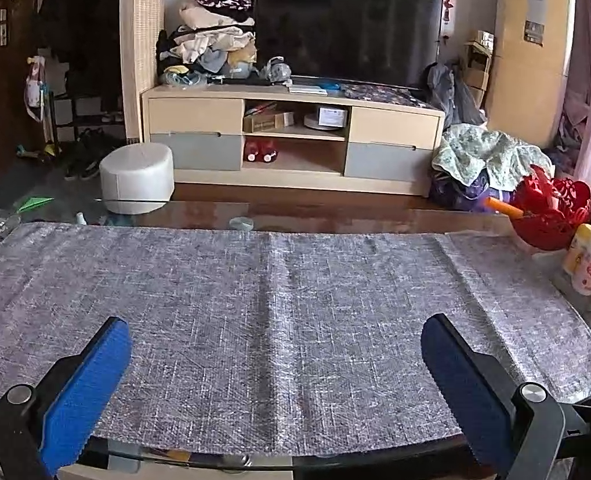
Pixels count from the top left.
Check the photo: how much farther is point 496,152 than point 358,304?
1.16m

Is distance camera to point 324,161 smaller than 4m? (yes/no)
Yes

Pick the farther one: point 60,233 or point 43,39.
Point 43,39

